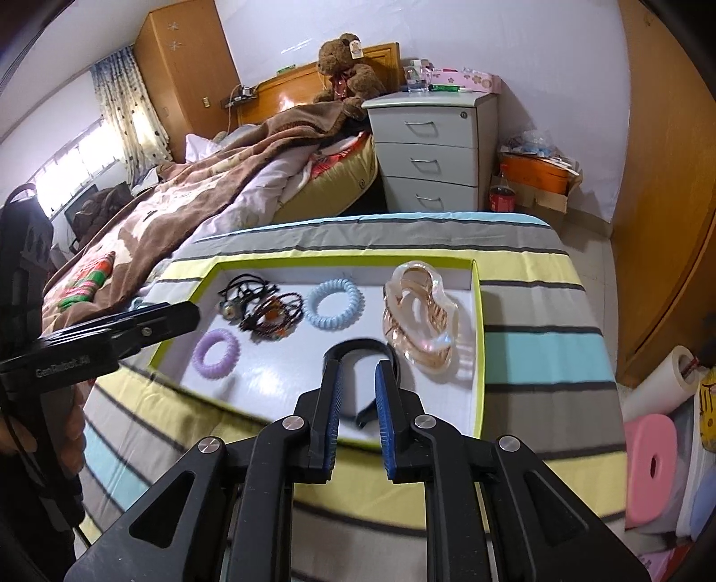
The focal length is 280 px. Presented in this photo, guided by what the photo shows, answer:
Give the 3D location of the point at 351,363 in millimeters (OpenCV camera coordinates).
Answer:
(-4, 48, 206)

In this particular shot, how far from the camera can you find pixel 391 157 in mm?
912

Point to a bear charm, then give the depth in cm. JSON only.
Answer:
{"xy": [242, 291], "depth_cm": 27.1}

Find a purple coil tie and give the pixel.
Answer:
(216,348)

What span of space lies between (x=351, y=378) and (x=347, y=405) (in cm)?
2.1

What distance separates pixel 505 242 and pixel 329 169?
0.76 metres

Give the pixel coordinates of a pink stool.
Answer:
(654, 466)

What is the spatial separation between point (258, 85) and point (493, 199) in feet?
5.68

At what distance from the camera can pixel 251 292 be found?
27.0 centimetres

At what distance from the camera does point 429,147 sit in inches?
31.41

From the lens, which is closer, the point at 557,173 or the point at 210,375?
the point at 210,375

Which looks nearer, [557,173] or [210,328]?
[210,328]

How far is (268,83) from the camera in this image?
136.1 centimetres

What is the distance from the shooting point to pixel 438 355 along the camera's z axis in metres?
0.18

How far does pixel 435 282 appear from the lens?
199 mm

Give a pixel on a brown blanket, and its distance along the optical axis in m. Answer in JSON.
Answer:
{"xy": [188, 188], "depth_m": 1.030}

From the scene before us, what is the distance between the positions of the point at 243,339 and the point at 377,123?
90.5cm

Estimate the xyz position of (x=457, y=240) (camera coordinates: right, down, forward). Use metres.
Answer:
(0.110, -0.065, 0.281)

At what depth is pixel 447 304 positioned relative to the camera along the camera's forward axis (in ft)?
0.59

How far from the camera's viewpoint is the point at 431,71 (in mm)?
817

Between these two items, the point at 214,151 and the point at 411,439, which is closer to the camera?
the point at 411,439

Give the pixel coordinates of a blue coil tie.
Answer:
(334, 305)

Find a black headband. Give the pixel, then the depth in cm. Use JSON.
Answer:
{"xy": [358, 344], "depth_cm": 20.1}
